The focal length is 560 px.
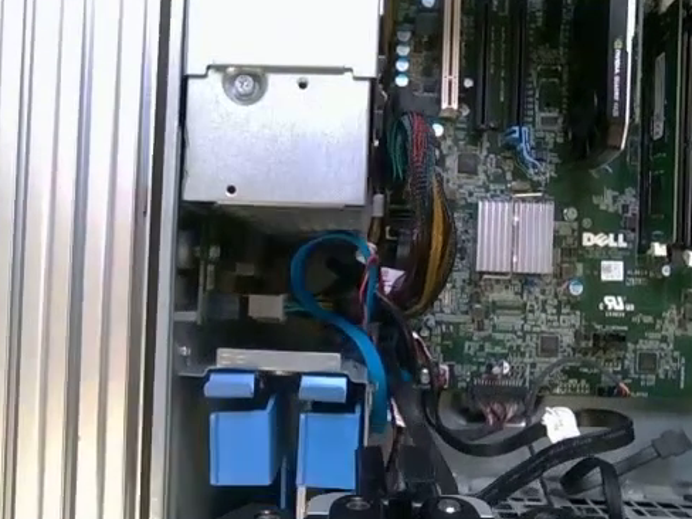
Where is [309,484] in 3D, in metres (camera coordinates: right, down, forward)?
(-0.013, 0.079, 0.191)

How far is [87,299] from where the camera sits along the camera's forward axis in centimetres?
36.3

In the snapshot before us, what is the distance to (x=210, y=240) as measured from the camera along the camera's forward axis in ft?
0.712

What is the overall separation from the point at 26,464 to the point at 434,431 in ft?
0.870

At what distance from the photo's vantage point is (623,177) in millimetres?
331

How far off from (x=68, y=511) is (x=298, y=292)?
0.773 feet

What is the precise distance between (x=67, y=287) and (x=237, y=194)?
0.751 feet

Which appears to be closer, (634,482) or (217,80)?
(217,80)

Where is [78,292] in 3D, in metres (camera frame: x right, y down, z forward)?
(-0.174, 0.022, 0.363)

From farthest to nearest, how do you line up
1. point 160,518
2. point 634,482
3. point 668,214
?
point 634,482 → point 668,214 → point 160,518

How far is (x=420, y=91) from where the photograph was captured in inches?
13.23

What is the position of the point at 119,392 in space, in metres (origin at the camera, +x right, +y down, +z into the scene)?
(-0.147, 0.086, 0.358)

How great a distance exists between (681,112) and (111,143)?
34.9cm

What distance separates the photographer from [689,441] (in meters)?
0.310

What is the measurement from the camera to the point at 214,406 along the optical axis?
0.197m

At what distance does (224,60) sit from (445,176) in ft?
0.571

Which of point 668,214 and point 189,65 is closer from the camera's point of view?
point 189,65

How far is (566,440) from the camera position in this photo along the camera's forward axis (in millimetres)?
311

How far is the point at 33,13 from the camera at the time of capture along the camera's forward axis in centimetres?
37.9

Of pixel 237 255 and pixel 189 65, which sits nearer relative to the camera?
pixel 189 65

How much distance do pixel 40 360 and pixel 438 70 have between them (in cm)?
31.0

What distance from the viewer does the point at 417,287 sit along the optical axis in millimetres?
263

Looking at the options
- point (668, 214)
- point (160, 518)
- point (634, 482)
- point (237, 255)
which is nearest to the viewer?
point (160, 518)
